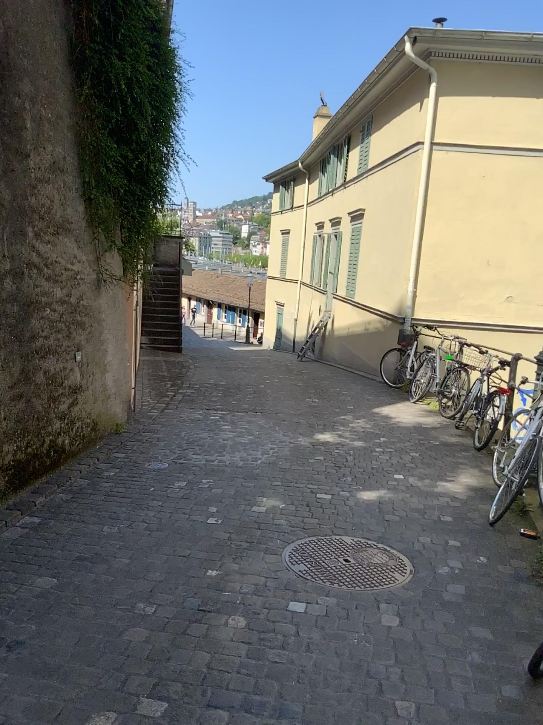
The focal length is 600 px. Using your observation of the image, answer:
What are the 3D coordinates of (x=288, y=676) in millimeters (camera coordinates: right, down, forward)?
(59, 1177, 2238)

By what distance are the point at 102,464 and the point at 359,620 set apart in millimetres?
2804

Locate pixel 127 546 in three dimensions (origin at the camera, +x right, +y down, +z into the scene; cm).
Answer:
(-80, 103, 332)

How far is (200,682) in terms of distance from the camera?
2.17 metres

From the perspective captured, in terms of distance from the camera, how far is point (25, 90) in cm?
422

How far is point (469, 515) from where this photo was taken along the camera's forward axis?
409cm

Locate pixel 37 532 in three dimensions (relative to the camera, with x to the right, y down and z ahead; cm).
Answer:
(-136, 99, 345)

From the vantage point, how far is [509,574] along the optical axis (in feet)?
10.5

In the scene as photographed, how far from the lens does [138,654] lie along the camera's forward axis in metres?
2.33

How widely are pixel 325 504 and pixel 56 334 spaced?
95.5 inches

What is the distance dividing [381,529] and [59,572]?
1.92 meters

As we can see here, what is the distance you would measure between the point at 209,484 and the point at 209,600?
1.75 metres

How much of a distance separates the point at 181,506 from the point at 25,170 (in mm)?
2527

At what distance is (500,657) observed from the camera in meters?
2.44

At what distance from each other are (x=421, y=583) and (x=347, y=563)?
0.40 meters

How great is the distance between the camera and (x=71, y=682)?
2.16 m

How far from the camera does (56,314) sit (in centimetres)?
468

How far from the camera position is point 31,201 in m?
4.25
